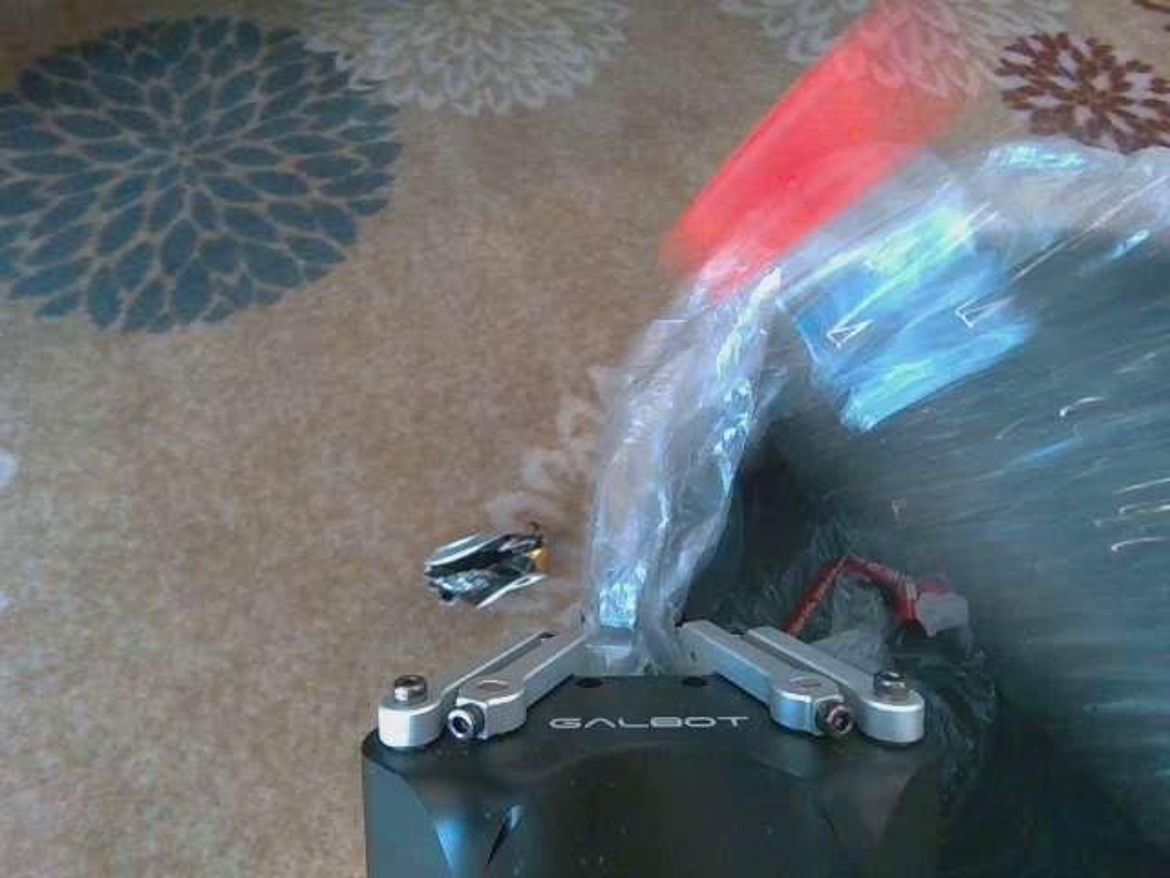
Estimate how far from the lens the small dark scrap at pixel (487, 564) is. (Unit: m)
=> About 0.447m
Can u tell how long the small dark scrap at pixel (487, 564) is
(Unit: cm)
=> About 7.6cm
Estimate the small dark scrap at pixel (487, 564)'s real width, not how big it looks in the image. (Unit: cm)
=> About 4.4cm
